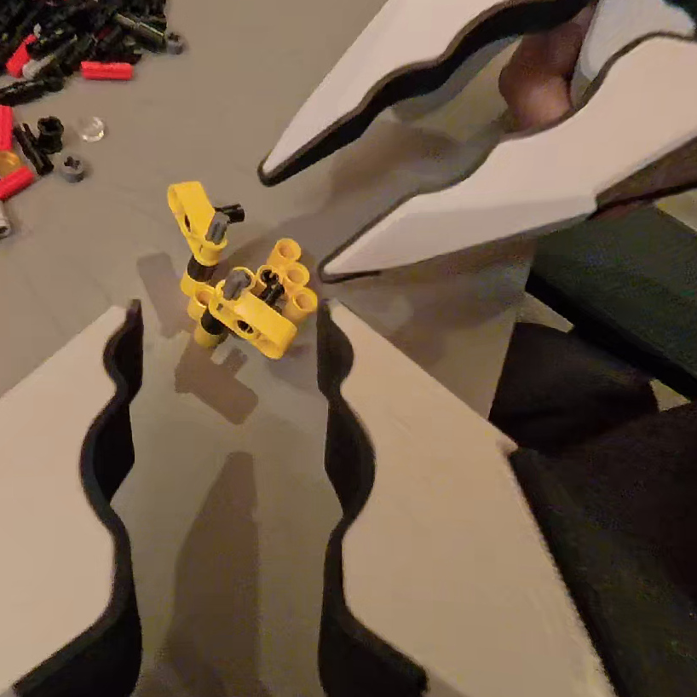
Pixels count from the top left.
Q1. Please give distance of point (173, 523) from point (522, 272). Report lengths in centimetres. Answer in a sentence.
A1. Measured in 3D, the distance from point (173, 523) to point (522, 272) is 15.0 cm.

Q2. From this vantage point, how far off is point (653, 185)? Report lengths in centimetres. Answer in a sentence.
A2. Seen from the camera, point (653, 185) lies at a depth of 17.1 cm.

Q3. From the camera's viewpoint, is point (631, 305) closer in than point (532, 70)? (Y/N)
A3. N

